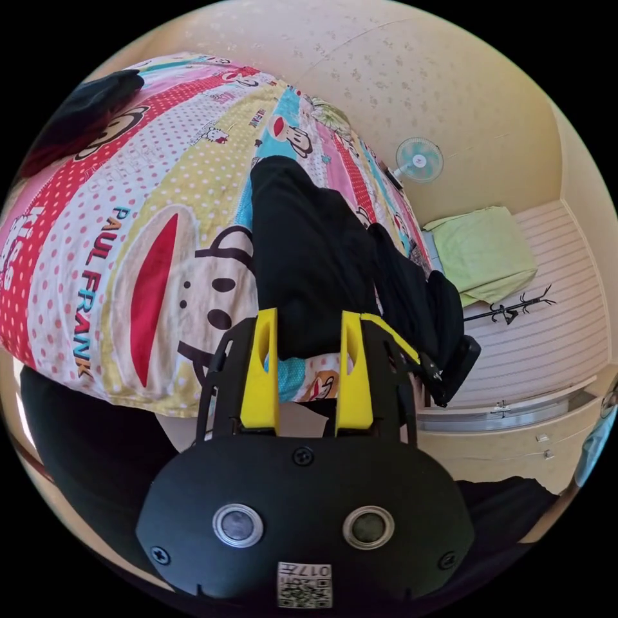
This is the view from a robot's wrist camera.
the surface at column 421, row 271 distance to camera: 65.8 centimeters
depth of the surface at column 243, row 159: 25.1 centimeters
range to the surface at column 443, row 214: 185.2 centimeters
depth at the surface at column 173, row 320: 15.2 centimeters
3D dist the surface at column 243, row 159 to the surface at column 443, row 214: 273.1 centimeters
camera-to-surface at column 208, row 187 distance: 20.5 centimeters
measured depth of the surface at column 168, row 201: 16.1 centimeters
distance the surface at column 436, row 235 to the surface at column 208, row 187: 271.3 centimeters
